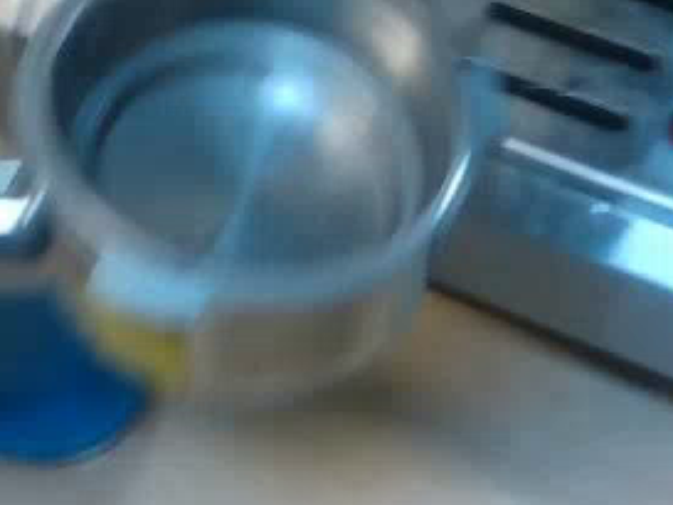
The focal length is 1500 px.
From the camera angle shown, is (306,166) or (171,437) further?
(171,437)

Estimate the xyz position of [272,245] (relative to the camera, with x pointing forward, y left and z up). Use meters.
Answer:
(0.255, 0.011, 0.001)

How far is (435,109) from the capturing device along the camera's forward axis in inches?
9.92

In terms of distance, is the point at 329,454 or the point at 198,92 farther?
the point at 329,454

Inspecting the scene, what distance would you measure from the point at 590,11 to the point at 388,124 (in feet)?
0.259

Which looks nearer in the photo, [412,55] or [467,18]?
[412,55]

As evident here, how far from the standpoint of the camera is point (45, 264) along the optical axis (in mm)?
233

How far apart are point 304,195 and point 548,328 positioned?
0.356 feet

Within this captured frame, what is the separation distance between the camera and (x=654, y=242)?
0.298 metres

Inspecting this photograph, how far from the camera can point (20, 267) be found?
0.233 m

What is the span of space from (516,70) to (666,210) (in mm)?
43

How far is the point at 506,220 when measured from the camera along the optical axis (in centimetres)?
30.4

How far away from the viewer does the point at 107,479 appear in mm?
337

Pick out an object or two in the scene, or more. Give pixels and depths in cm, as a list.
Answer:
- blue tamper (35,397): 32.8 cm
- espresso machine (671,33): 31.6 cm
- metal holder (237,166): 26.1 cm

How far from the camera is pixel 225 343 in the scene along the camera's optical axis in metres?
0.232

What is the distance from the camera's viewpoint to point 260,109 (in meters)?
0.265

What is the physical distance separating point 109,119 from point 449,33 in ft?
0.284

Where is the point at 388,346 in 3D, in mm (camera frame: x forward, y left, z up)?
(348, -12, -22)
